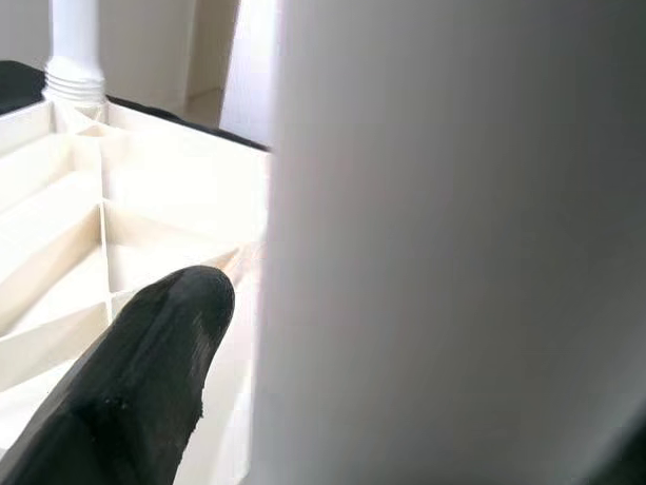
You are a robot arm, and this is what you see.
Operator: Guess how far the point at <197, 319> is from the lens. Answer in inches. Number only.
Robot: 3
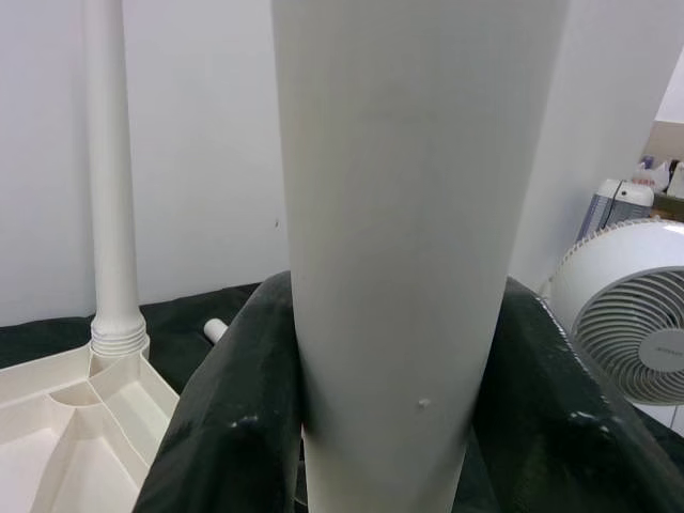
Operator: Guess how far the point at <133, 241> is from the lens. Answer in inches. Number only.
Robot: 18
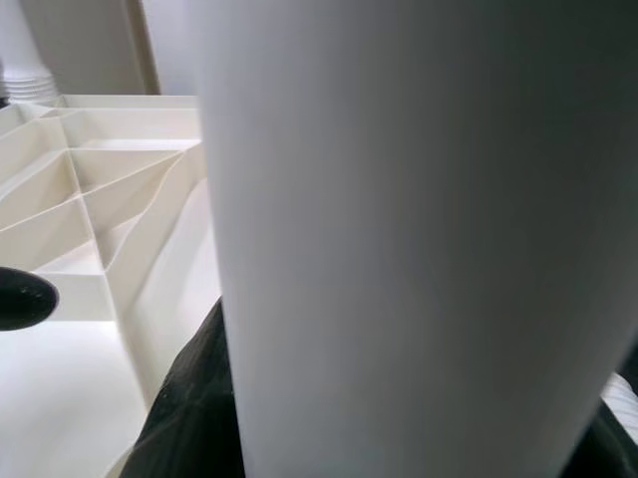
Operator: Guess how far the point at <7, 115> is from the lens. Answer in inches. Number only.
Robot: 17
